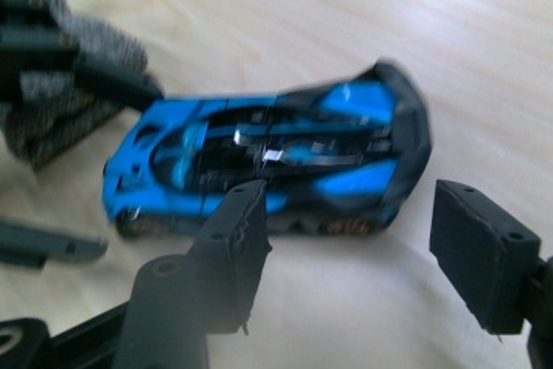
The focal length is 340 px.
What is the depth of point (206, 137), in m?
0.15
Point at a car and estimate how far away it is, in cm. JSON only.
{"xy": [264, 163], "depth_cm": 13.5}
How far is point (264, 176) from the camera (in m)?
0.13
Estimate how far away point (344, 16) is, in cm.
21.0
